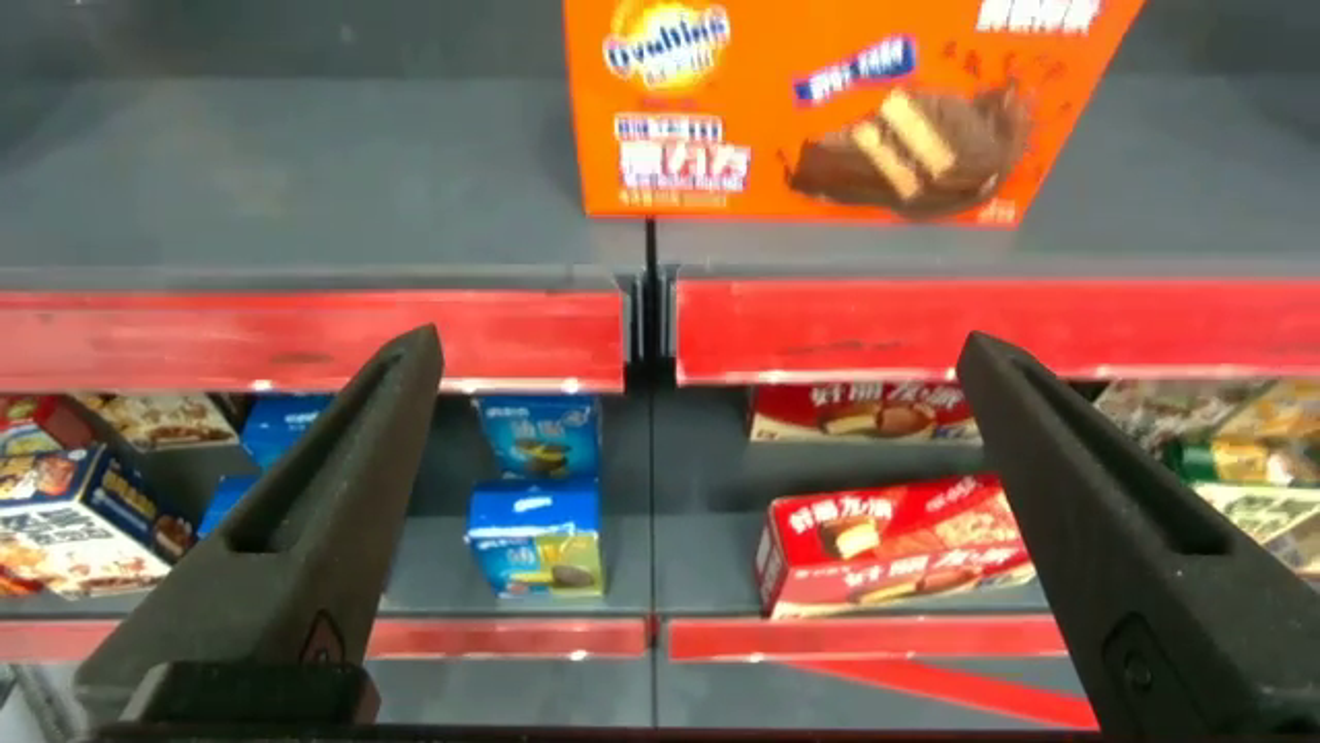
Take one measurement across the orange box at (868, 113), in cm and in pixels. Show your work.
Real size ≈ 18.6 cm
Edges: (572, 113), (1081, 113)
Size in pixels = 1081 - 572 = 509 px
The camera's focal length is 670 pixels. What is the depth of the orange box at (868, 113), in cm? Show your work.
Depth = focal length * real size / size in pixels = 670 * 18.6 / 509 = 24.5 cm
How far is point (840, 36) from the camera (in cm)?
22.7
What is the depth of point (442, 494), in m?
0.65
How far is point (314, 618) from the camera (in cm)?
7.6
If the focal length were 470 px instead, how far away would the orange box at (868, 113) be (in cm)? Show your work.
Depth = focal length * real size / size in pixels = 470 * 18.6 / 509 = 17.2 cm
